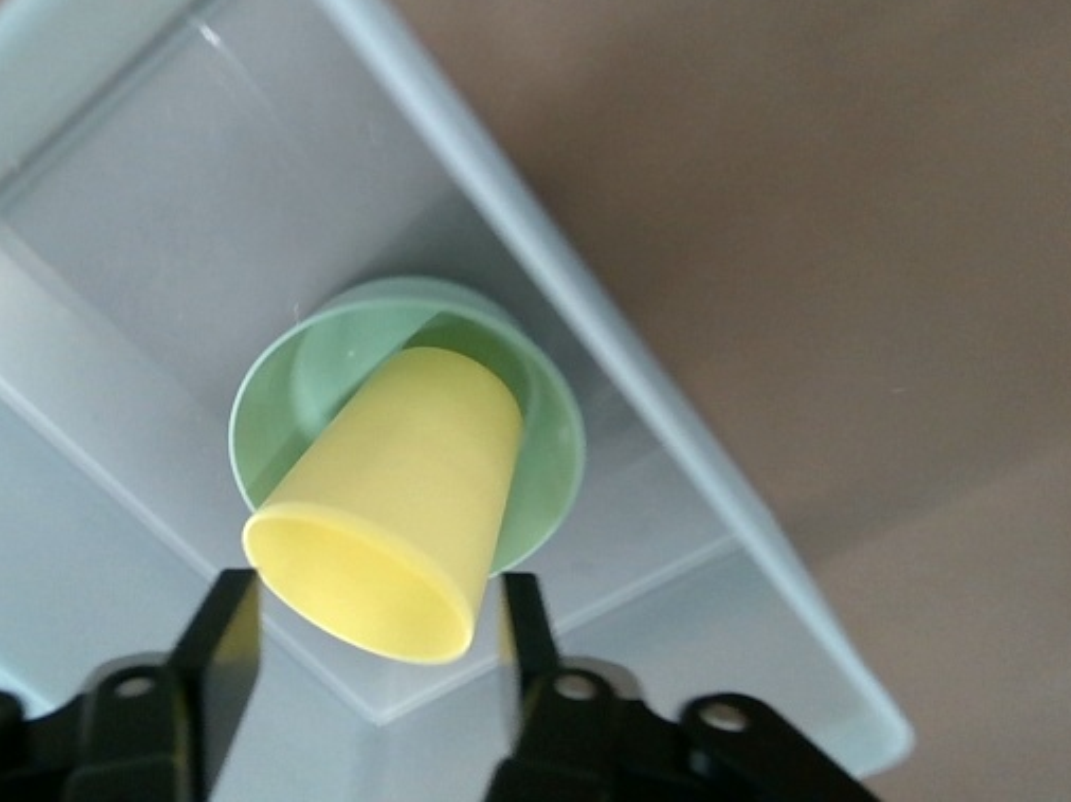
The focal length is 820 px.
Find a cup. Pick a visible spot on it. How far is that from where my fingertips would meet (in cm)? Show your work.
Where the fingertips would meet: pixel (378, 613), depth ≈ 16.4 cm
Cup: pixel (392, 496), depth ≈ 21.6 cm
Forward = object depth - fingertip depth = 21.6 - 16.4 = 5.2 cm
Right of the fingertips ≈ 0.1 cm
Down from the fingertips ≈ -1.1 cm
Straight-line distance = √(forward² + right² + down²) = √(5.2² + 0.1² + (-1.1)²) = 5.3 cm
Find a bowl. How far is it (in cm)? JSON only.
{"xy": [295, 390], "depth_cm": 31.4}
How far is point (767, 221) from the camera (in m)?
0.29
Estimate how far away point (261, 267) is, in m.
0.31
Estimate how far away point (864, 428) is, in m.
0.32
